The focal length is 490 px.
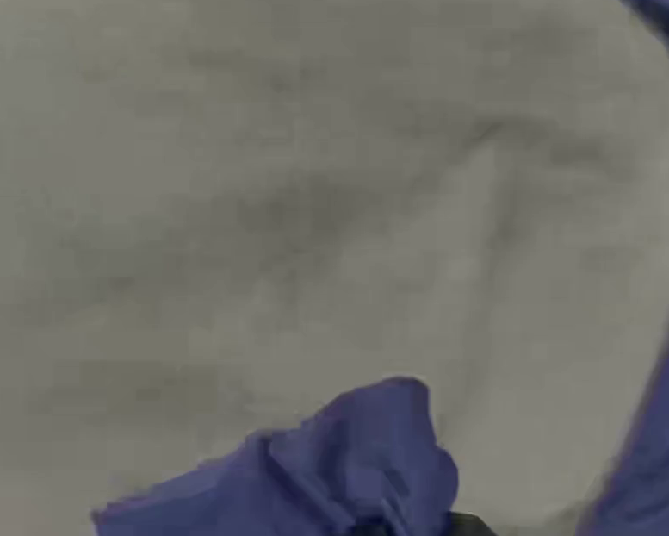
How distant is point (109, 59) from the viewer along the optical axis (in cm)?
22.6

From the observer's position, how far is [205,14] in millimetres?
244

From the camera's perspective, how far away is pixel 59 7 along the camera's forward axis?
0.251 meters

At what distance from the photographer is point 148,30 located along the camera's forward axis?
237 millimetres
